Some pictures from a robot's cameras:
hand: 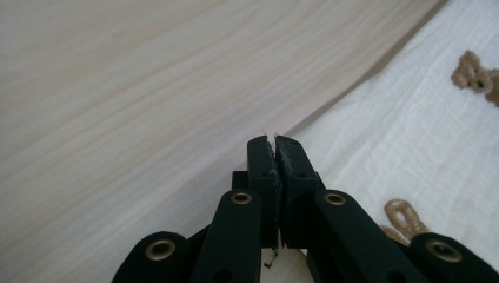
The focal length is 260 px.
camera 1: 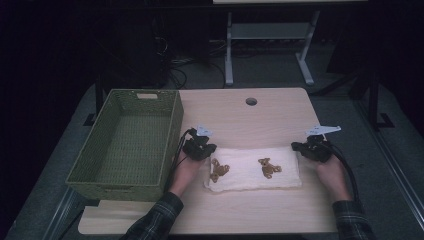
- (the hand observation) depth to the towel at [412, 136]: 164 mm
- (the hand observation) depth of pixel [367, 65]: 192 mm
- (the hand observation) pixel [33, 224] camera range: 128 mm
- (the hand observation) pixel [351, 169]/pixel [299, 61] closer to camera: pixel [351, 169]
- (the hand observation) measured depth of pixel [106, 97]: 166 mm
